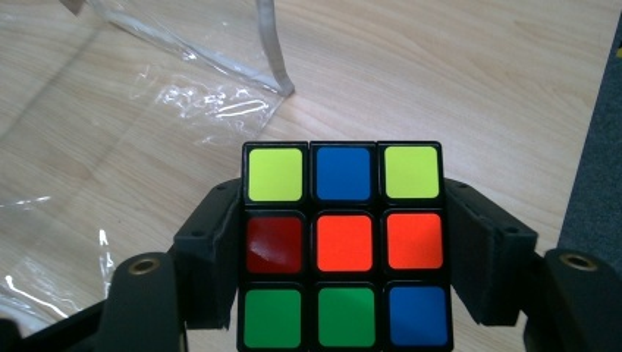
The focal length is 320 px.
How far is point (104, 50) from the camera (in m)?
0.294
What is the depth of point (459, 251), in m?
0.080
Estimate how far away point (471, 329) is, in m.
0.211
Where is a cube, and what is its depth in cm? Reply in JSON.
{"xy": [342, 245], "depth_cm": 8.4}
